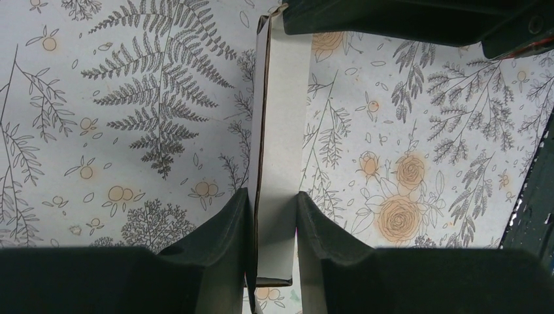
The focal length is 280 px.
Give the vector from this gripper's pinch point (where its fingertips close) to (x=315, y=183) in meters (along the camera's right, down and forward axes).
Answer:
(0.032, 0.000, 0.075)

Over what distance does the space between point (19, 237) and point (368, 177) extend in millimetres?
257

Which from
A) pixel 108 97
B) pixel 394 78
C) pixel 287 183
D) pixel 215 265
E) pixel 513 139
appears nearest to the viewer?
pixel 215 265

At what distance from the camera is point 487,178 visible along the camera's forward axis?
0.830 ft

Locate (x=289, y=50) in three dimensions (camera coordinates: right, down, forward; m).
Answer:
(0.005, -0.051, 0.131)

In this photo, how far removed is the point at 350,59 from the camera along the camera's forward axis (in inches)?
8.80

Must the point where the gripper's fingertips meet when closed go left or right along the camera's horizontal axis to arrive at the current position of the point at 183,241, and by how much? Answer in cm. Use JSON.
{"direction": "left", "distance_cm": 2.5}

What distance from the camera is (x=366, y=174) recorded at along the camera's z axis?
0.232m

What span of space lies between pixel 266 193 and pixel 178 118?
0.106 metres

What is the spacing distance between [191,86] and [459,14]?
0.164 metres

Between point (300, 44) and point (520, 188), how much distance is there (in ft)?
0.865

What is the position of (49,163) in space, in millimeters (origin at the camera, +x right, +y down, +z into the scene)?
(-156, 3, 190)

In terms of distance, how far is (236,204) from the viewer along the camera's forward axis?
119 mm

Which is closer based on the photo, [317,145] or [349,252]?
[349,252]

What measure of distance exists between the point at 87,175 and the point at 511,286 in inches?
9.00

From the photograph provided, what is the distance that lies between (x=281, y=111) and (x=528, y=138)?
26.2cm

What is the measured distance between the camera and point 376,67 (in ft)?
0.748

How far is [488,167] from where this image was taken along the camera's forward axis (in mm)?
252

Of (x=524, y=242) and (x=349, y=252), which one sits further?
(x=524, y=242)

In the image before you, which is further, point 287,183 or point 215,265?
point 287,183

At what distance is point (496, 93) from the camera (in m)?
0.249

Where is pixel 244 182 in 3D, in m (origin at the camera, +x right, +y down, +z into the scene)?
(-0.026, 0.017, 0.214)

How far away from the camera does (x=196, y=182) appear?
208 millimetres

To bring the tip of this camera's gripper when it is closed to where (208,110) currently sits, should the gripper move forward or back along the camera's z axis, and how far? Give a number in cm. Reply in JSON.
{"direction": "forward", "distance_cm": 5.7}

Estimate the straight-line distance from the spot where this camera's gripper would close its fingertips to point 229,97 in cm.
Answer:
9.5

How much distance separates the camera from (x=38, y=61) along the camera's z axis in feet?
0.608

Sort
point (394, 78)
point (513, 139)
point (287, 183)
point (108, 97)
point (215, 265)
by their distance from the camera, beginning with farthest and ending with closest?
point (513, 139)
point (394, 78)
point (108, 97)
point (287, 183)
point (215, 265)
